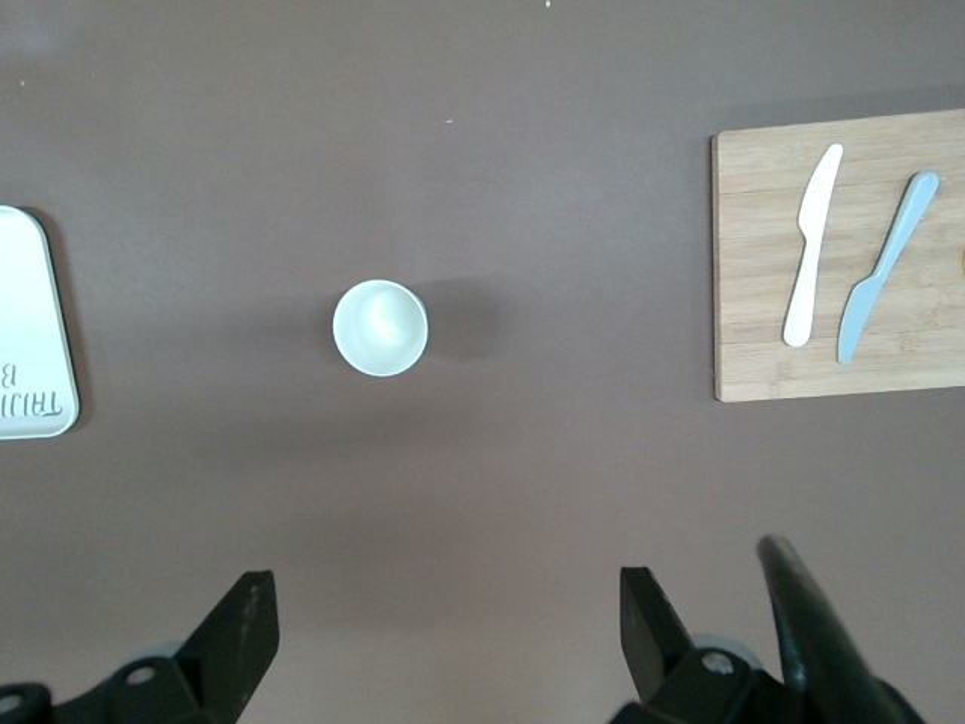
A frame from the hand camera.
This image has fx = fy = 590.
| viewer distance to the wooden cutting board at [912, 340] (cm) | 52 |
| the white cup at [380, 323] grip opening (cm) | 8 |
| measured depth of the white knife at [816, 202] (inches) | 20 |
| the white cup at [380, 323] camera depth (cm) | 52 |
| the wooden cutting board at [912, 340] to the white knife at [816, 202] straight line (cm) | 16 |
